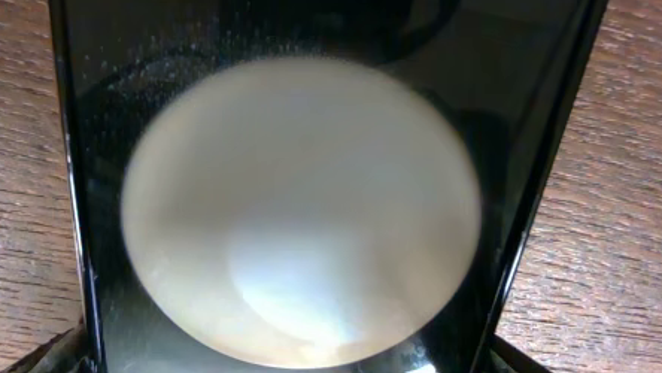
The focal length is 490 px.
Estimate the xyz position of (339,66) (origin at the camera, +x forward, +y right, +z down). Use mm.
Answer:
(64, 1, -16)

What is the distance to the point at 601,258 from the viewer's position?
9.3 centimetres

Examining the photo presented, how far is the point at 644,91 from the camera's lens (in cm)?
8.0

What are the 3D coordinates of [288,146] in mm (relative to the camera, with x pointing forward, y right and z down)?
(67, -6, -5)

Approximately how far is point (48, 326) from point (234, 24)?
0.238 feet

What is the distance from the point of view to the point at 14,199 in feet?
0.264

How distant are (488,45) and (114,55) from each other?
0.049m

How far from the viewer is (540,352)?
0.101 m

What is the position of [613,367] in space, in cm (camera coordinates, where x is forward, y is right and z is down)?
(10.4, 5.8, 3.7)

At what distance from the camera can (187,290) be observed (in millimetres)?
76

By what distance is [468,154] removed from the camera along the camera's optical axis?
0.231 ft

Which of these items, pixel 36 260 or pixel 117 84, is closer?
pixel 117 84

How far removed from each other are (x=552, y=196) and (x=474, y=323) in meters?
0.026

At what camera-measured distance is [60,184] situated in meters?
0.080

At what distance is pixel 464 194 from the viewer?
72 millimetres

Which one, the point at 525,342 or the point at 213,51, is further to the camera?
the point at 525,342

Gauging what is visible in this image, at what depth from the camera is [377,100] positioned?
66 millimetres

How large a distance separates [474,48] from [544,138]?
0.018m

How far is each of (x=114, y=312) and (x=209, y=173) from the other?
33 mm

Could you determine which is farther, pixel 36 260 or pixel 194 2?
pixel 36 260
